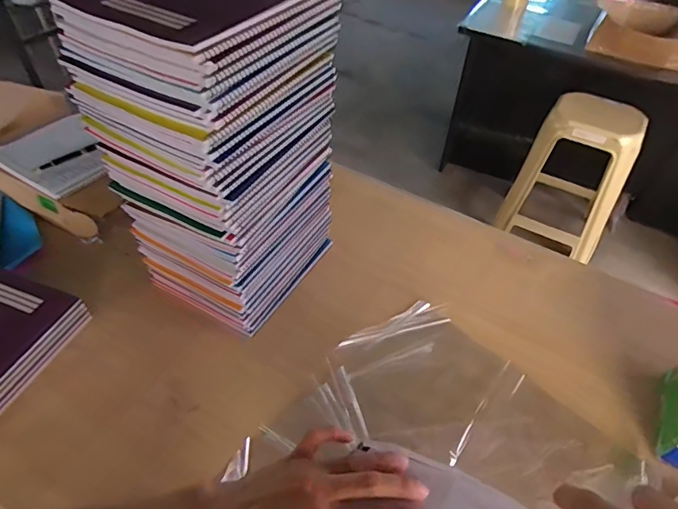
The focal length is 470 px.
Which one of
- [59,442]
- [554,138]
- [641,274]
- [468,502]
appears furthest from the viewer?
[641,274]

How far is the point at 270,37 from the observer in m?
0.521

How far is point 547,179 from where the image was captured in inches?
98.65

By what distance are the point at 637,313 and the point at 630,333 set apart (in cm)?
4.7

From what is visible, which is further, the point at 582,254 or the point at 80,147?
the point at 582,254

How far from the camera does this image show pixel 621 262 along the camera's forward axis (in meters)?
2.338

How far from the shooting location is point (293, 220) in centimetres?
77.4

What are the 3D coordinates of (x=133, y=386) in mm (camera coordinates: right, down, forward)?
(-315, 204, 733)

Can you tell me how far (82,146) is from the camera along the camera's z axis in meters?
0.994

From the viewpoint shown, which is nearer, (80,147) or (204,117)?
(204,117)

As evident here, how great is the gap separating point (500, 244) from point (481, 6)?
209.5 centimetres

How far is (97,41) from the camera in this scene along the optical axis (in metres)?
0.565

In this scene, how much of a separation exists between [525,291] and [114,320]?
739 mm

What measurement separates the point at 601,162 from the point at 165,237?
234.0 cm

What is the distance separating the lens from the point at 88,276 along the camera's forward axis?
0.878 m

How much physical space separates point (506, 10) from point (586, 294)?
211.4 centimetres

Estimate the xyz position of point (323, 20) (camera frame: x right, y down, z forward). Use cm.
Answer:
(-1.9, -28.6, 59.3)

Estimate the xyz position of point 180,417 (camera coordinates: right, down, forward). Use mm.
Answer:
(-234, 242, 702)

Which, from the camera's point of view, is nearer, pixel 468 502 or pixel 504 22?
pixel 468 502

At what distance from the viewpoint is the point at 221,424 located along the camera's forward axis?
72.0 centimetres

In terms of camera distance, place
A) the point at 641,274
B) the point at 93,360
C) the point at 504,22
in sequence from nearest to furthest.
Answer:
the point at 93,360 < the point at 641,274 < the point at 504,22

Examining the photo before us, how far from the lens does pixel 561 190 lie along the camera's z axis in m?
2.539

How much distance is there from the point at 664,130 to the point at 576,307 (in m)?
1.945
